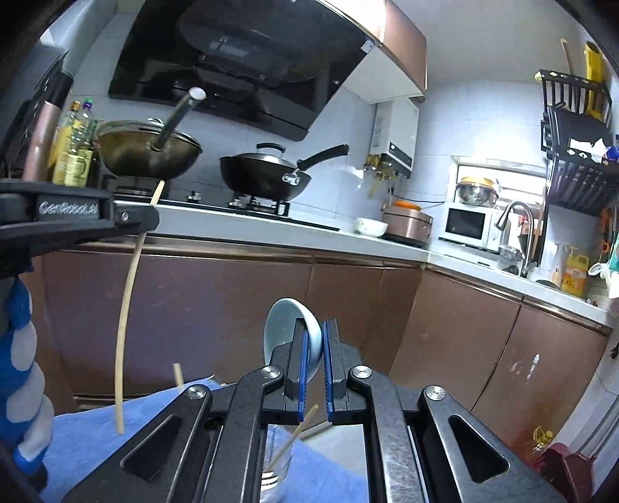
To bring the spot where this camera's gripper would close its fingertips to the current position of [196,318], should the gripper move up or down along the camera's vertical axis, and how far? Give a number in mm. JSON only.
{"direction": "down", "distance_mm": 65}

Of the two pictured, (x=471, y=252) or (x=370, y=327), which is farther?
(x=471, y=252)

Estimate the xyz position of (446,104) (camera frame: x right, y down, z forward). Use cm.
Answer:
(97.2, -117.7, 127.2)

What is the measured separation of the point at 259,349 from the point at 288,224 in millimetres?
283

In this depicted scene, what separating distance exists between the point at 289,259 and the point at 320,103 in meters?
0.762

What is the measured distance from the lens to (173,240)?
0.337 meters

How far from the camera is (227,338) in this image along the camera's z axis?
0.446 m

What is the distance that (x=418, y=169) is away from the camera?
4.873 feet

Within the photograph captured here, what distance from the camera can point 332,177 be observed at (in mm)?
1227

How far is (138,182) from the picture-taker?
0.468 meters

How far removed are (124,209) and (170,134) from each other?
0.383 meters

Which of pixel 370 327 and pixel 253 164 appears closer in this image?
pixel 253 164

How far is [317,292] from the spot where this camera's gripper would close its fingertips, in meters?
0.443

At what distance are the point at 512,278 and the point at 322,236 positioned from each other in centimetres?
69.9

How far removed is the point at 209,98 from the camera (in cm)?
66.8

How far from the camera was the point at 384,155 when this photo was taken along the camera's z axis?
4.132 feet

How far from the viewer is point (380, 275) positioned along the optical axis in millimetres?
727

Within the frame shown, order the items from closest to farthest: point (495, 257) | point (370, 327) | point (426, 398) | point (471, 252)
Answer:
point (426, 398)
point (370, 327)
point (495, 257)
point (471, 252)

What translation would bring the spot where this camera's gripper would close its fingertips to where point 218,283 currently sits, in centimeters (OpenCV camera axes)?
(-17.8, 0.0, 27.9)

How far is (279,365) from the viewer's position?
83mm

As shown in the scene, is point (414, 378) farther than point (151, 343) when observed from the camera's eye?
Yes

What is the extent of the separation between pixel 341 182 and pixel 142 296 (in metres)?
1.164

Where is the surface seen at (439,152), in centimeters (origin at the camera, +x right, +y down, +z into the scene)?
(86.2, -77.0, 136.7)

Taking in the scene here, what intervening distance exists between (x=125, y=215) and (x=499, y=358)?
1030 mm

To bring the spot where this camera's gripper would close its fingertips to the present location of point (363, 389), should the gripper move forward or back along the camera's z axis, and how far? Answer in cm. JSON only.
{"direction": "back", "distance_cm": 5.9}

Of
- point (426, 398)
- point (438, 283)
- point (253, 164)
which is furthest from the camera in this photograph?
point (438, 283)

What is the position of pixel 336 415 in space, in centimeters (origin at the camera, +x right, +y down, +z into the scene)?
(0.7, 4.7, 6.3)
